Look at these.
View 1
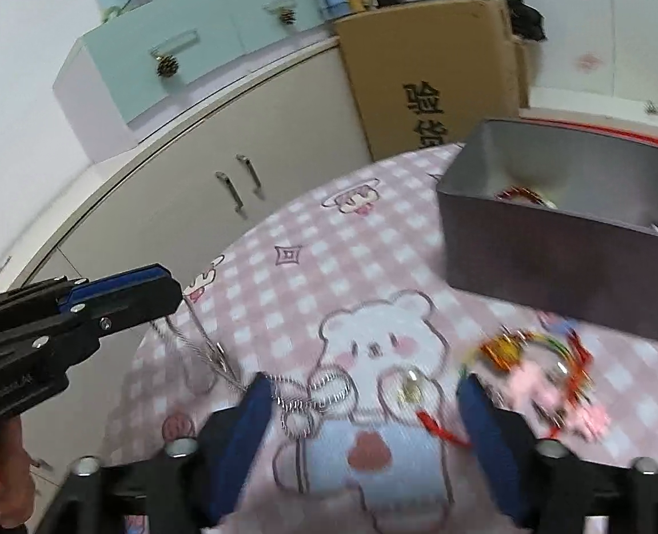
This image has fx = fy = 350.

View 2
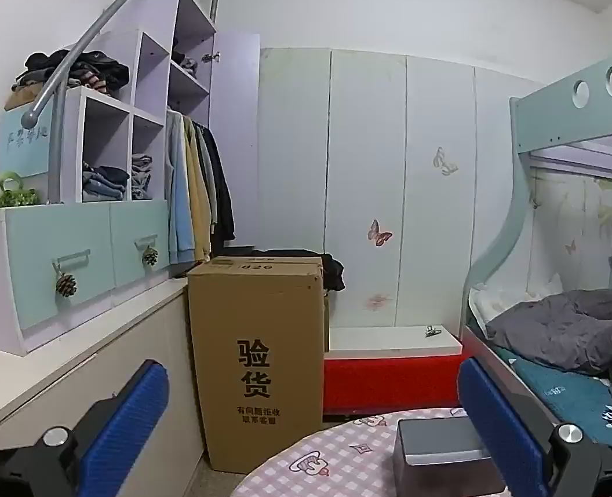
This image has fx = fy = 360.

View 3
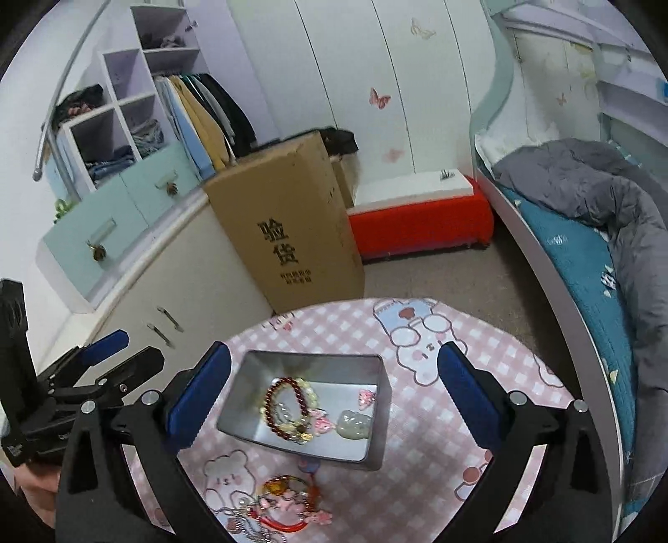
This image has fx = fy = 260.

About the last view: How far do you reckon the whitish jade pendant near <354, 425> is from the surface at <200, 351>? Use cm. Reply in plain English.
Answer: Looks like 79.4 cm.
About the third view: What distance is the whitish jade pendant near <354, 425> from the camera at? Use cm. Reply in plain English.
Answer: Somewhere near 22.0 cm.
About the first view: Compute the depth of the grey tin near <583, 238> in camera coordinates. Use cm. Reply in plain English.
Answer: It's 11.9 cm away.
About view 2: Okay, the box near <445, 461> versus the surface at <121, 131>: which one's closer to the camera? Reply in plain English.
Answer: The box near <445, 461> sits closer.
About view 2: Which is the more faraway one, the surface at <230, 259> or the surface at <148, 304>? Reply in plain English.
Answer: The surface at <230, 259> is farther.
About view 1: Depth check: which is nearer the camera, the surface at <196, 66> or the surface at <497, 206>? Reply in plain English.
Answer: The surface at <497, 206>, it seems.
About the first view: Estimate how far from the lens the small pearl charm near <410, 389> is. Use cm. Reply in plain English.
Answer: I'd say 16.1 cm.
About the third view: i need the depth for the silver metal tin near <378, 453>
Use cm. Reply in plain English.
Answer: Estimated at 17.2 cm.
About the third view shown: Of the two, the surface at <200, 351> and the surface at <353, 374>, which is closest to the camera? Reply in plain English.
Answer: The surface at <353, 374> is the nearer one.
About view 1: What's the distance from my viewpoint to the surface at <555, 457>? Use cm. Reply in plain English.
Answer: Looks like 5.9 cm.
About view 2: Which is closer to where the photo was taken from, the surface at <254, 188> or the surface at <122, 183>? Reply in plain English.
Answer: The surface at <122, 183> is closest.
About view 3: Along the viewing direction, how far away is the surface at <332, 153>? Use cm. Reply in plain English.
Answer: Somewhere near 115.3 cm.
